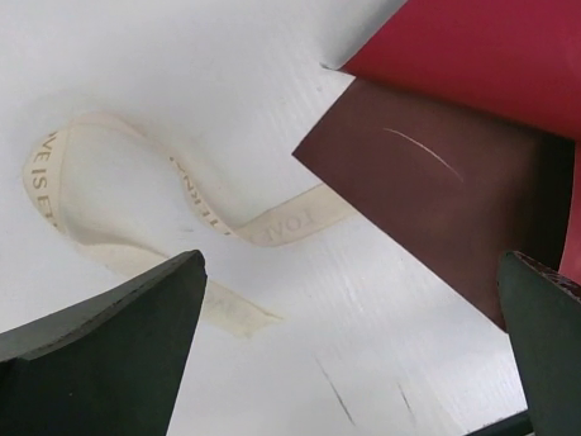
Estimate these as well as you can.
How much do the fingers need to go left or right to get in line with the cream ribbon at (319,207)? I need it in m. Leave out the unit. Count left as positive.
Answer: 0.020
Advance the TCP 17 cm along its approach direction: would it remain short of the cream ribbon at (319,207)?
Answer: No.
